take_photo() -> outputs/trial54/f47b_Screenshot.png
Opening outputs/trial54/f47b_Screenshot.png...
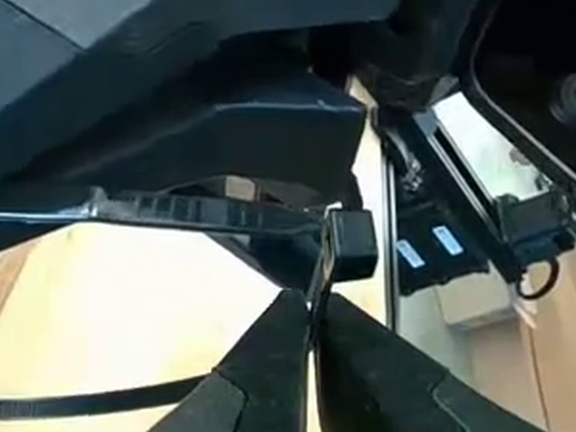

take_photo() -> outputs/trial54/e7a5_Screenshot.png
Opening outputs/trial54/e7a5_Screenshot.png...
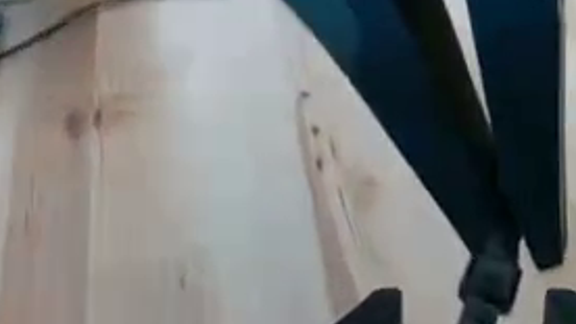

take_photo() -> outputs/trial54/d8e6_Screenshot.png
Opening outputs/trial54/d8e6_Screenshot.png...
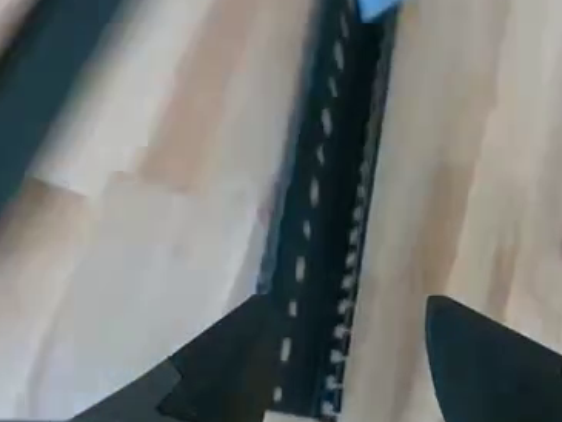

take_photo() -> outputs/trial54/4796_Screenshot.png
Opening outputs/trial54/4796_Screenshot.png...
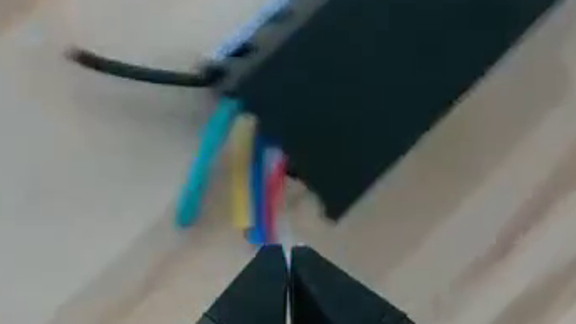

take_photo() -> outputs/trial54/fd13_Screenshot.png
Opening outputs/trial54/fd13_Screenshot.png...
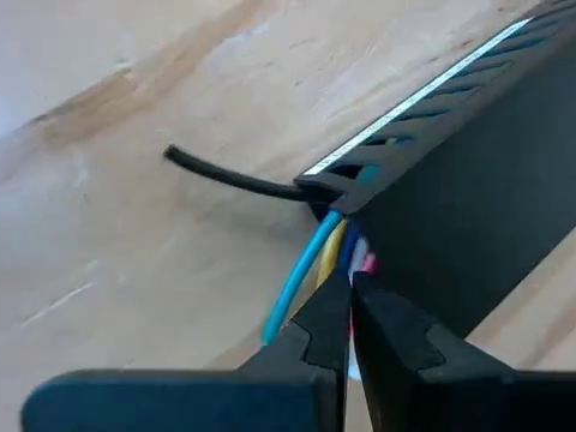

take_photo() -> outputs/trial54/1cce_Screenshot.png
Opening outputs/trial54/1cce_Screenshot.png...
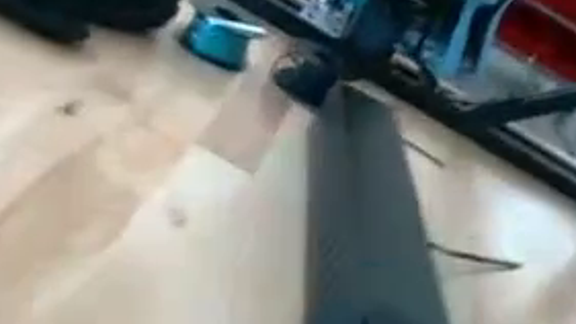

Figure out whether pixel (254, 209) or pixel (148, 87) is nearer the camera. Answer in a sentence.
Between pixel (148, 87) and pixel (254, 209), the one that comes first in depth is pixel (254, 209).
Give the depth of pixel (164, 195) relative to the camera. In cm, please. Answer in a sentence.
Pixel (164, 195) appears at a camera distance of 36.2 cm.
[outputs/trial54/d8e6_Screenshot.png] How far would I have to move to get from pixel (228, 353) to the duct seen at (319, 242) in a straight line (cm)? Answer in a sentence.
Measured in 3D, the distance from pixel (228, 353) to the duct seen at (319, 242) is 23.8 cm.
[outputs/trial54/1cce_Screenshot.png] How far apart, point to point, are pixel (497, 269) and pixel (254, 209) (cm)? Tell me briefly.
Straight-line distance, pixel (497, 269) to pixel (254, 209): 20.0 cm.
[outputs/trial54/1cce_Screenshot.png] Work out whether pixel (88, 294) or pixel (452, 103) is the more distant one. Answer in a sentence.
Of pixel (88, 294) and pixel (452, 103), the more remote from the camera is pixel (452, 103).
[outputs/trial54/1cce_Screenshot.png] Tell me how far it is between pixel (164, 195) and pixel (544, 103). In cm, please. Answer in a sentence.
distance from pixel (164, 195) to pixel (544, 103) is roughly 53.6 cm
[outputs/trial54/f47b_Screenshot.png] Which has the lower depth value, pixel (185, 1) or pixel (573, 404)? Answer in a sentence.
Out of pixel (185, 1) and pixel (573, 404), closest to the camera is pixel (185, 1).
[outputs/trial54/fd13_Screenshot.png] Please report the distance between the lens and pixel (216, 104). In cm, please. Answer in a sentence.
Relative to the camera, pixel (216, 104) sits at a depth of 11.8 cm.
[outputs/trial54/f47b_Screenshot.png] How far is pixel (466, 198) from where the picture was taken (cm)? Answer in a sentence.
The z-distance from the camera to pixel (466, 198) is 62.2 cm.
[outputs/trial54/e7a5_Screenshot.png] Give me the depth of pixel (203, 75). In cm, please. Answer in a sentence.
The distance from the camera to pixel (203, 75) comes out to 33.2 cm.
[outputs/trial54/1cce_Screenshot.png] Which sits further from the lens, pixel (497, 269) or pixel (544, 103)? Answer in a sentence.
Of the pair pixel (544, 103) and pixel (497, 269), the one farther out is pixel (544, 103).
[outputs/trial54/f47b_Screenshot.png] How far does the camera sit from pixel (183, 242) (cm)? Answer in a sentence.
Looking through the camera, pixel (183, 242) is about 26.0 cm away.
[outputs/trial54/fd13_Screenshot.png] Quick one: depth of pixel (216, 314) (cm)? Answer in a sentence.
The distance from the camera to pixel (216, 314) comes out to 12.8 cm.
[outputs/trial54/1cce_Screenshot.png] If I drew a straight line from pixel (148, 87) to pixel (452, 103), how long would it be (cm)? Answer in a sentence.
Pixel (452, 103) lies at a distance from pixel (148, 87) of about 39.9 cm.
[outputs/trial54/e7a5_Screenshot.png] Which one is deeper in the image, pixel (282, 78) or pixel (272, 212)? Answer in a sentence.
Between pixel (272, 212) and pixel (282, 78), the one lying at greater depth is pixel (282, 78).
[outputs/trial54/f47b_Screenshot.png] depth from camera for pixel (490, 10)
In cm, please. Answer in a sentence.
The scene depth at pixel (490, 10) is 10.7 cm.
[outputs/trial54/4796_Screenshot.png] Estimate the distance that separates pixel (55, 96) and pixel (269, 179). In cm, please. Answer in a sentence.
distance from pixel (55, 96) to pixel (269, 179) is roughly 7.9 cm
